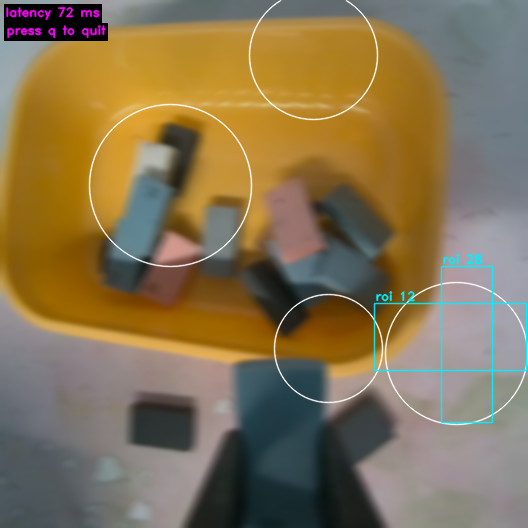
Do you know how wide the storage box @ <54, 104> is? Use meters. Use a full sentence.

The storage box @ <54, 104> has a width of 0.17 meters.

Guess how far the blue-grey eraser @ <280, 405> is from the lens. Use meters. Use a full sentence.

From the viewpoint of this photo, the blue-grey eraser @ <280, 405> is 0.08 meters away.

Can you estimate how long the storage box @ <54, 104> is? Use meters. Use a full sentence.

From one end to the other, the storage box @ <54, 104> is roughly 0.25 meters.

